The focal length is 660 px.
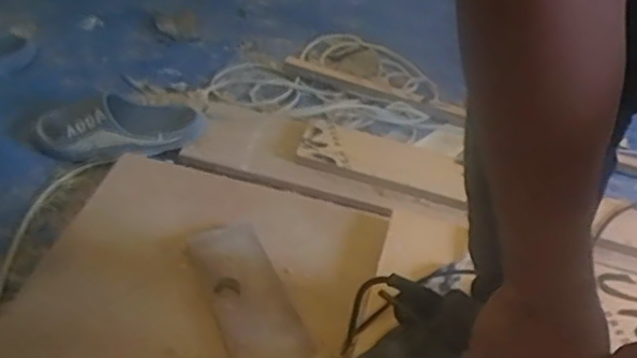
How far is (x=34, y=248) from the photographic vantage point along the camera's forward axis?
90.5 centimetres

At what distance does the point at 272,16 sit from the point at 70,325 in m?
0.90

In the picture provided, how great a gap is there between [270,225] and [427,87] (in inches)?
20.34

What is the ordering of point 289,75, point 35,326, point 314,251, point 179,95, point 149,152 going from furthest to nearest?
point 289,75
point 179,95
point 149,152
point 314,251
point 35,326

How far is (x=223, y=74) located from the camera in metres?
1.24

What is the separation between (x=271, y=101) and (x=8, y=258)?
52.5 cm

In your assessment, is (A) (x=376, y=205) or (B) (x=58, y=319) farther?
(A) (x=376, y=205)

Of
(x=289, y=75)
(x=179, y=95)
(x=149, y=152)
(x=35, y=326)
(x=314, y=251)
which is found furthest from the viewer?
(x=289, y=75)

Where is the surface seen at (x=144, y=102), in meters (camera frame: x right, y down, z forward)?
(-0.295, -0.130, 1.123)

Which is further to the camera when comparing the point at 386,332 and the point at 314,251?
the point at 314,251

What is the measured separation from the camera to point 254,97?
3.983 feet

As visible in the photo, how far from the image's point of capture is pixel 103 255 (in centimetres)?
87.6

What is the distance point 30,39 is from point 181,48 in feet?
0.89

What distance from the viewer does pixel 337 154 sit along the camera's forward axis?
3.558 ft

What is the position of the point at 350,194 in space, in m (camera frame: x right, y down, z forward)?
(0.050, 0.024, 1.042)

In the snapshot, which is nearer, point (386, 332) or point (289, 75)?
point (386, 332)

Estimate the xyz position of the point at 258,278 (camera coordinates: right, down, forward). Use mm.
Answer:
(-78, 130, 870)

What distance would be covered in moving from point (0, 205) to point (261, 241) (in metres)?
0.40

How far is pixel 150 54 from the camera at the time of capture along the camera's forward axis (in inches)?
49.98

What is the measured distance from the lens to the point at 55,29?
1253mm

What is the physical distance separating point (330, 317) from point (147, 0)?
890mm

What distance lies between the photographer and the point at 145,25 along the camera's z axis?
4.443 ft

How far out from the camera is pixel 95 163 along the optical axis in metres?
1.03
